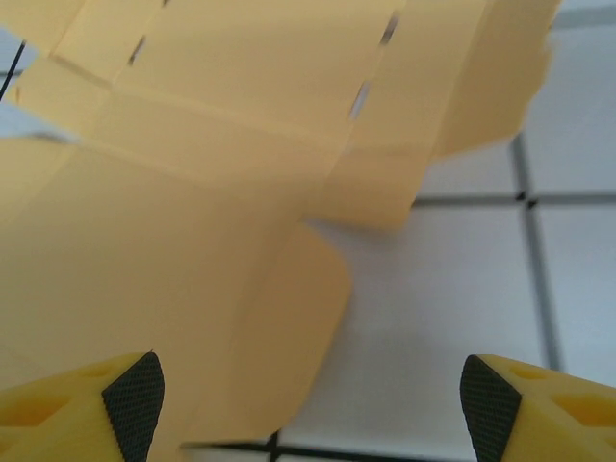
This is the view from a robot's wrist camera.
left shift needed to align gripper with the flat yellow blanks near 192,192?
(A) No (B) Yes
B
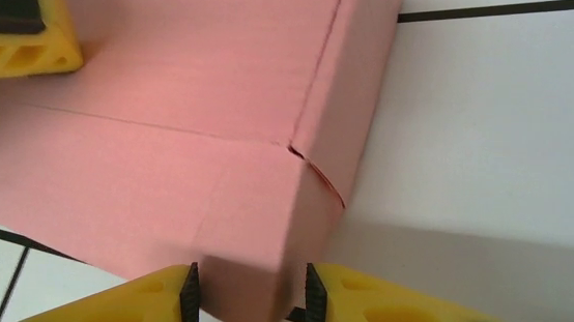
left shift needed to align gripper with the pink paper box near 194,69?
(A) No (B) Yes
B
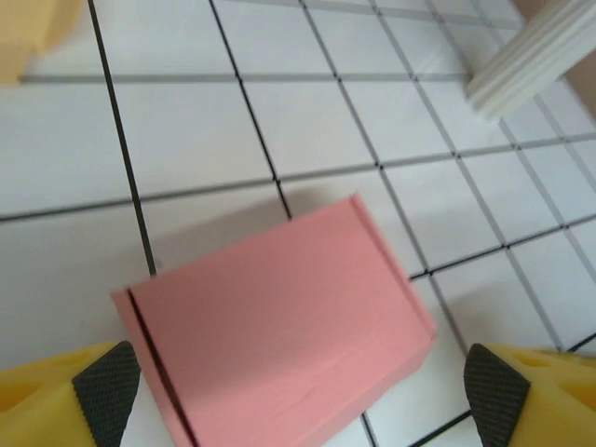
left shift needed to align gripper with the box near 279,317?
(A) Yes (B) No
A
